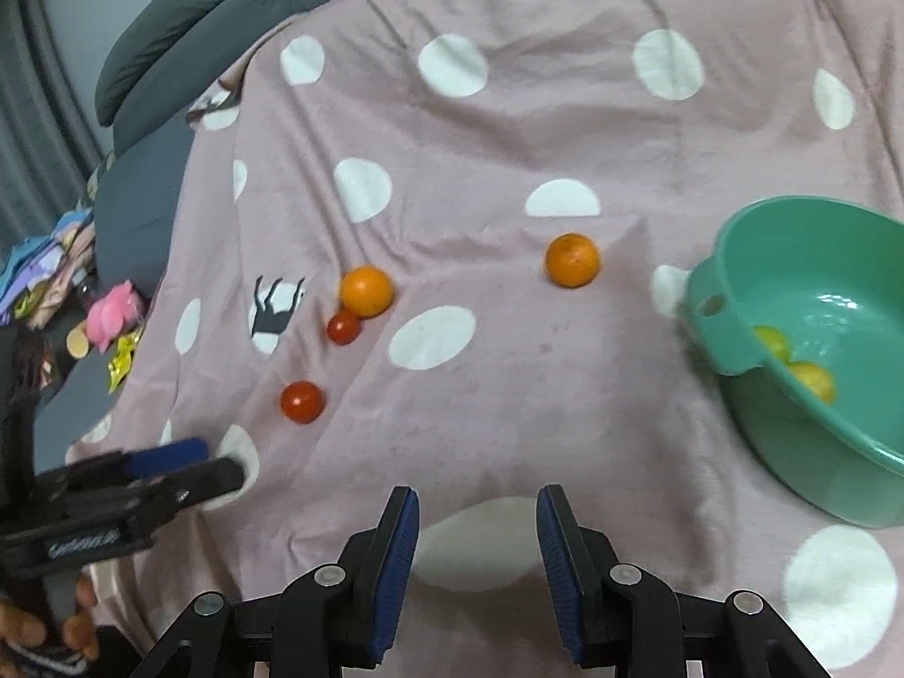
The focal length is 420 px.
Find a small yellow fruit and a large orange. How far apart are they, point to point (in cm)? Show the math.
Small yellow fruit: at (812, 375), depth ≈ 15.9 cm
Large orange: at (365, 286), depth ≈ 32.3 cm
Difference in the image plane ≈ 27.0 cm
Depth difference = 32.3 − 15.9 = 16.4 cm
Distance = √(difference in the image plane² + depth difference²) = √(27.0² + 16.4²) = 31.6 cm
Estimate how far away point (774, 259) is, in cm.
20.3
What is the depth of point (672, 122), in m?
0.291
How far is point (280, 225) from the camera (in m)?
0.358
